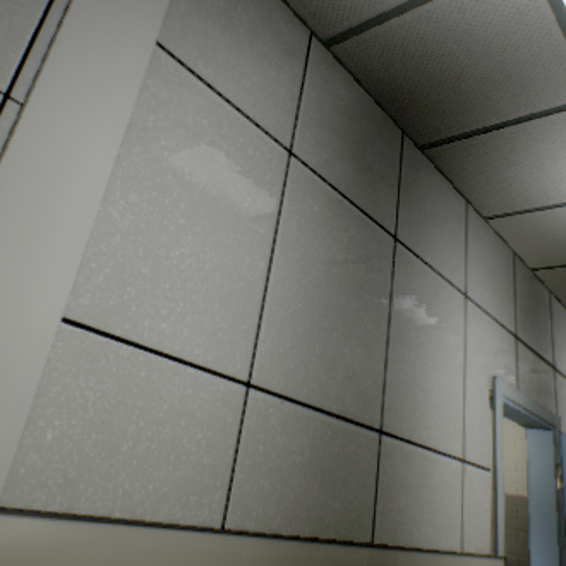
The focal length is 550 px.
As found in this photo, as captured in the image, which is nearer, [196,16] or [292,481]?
[196,16]

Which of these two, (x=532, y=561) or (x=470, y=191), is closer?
(x=470, y=191)

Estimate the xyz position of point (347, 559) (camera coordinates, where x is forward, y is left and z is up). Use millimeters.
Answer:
(2276, -249, -1062)

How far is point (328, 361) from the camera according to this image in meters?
2.40

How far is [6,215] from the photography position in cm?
137

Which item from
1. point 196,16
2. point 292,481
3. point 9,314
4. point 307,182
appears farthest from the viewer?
point 307,182

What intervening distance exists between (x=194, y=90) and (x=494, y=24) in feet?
4.62

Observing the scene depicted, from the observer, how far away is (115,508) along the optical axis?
1582 mm

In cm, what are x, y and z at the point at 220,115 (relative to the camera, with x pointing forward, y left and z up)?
(204, 24, 65)

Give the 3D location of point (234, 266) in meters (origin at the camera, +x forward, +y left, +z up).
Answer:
(2.02, 0.18, 0.07)

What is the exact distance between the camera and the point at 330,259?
2.49m

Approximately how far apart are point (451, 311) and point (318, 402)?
4.79ft

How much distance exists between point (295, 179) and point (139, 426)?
47.8 inches

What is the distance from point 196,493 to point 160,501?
0.46 feet

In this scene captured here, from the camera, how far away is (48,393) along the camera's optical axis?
4.78ft

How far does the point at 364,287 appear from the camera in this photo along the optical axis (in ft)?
8.82

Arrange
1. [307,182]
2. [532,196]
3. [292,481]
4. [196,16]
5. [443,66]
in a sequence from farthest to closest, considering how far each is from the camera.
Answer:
[532,196]
[443,66]
[307,182]
[292,481]
[196,16]

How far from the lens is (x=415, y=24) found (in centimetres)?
242

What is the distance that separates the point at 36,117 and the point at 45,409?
77 centimetres

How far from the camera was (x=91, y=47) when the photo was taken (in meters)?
1.60

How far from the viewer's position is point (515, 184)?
11.6 ft

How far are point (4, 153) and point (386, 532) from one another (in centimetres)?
223
